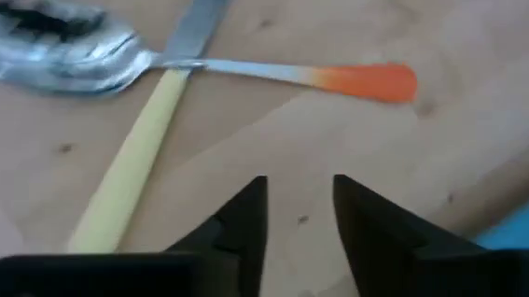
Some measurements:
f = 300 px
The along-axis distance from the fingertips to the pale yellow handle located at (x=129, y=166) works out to 3.4 cm.
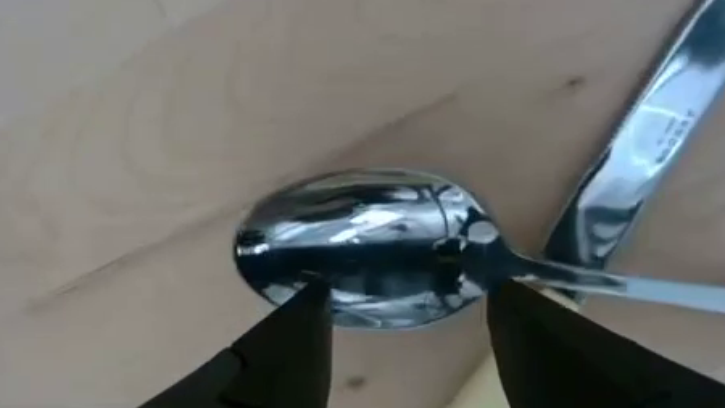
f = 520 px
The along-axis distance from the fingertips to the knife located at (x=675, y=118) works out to 2.9 cm.
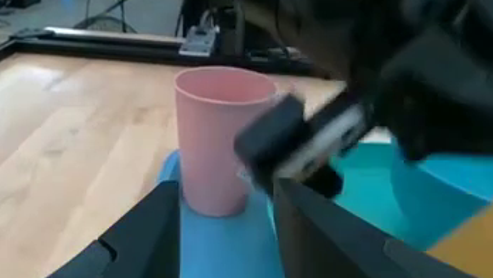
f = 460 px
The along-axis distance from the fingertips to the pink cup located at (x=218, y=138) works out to 22.6 cm.
